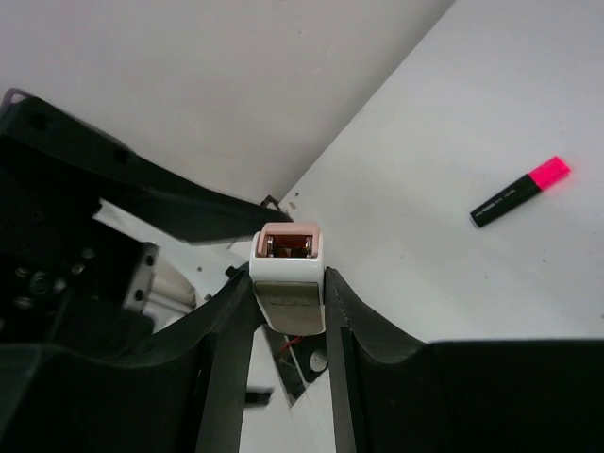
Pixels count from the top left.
<question>The spot at pixel 520,60 is how far from the camera in inches? Answer in a sentence.</question>
<answer>Relative to the camera, the spot at pixel 520,60 sits at a depth of 19.6 inches.</answer>
<question>When you look at this photo, can you tell me which of the two, the spot at pixel 496,72 or the spot at pixel 314,198, is positioned farther away from the camera that took it? Answer in a sentence.</question>
<answer>Of the two, the spot at pixel 496,72 and the spot at pixel 314,198, the farther is the spot at pixel 314,198.</answer>
<question>What's the depth of the spot at pixel 217,173 in this frame in inches? Answer in a sentence.</question>
<answer>Relative to the camera, the spot at pixel 217,173 sits at a depth of 29.0 inches.</answer>
